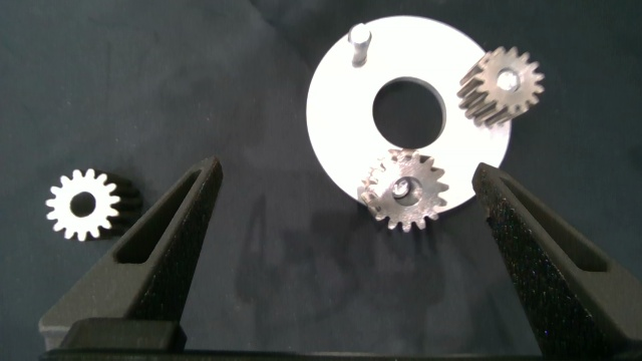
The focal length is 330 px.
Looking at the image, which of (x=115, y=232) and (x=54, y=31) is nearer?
(x=115, y=232)

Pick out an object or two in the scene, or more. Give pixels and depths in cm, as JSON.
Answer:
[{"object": "loose gear", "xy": [82, 204], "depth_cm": 19.2}]

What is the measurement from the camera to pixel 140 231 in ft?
0.28

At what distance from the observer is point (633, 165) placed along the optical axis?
0.22m

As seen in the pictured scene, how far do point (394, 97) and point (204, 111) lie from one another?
5.10 inches

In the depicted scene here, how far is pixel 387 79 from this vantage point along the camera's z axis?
0.712 feet

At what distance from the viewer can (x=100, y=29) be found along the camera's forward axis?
224mm

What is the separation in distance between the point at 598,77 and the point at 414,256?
0.607ft

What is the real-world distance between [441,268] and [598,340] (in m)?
0.15

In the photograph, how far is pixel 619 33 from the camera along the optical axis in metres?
0.23

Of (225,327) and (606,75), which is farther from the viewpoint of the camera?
(606,75)

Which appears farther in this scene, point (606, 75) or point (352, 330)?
point (606, 75)

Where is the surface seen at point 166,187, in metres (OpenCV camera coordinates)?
(-0.101, 0.005, 0.212)

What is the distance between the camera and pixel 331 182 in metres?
0.21

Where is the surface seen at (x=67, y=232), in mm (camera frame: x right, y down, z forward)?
(-145, 30, 184)

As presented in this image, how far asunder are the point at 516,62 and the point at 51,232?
1.007ft

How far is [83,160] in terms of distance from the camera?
8.38 inches

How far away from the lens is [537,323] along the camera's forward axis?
0.286 feet
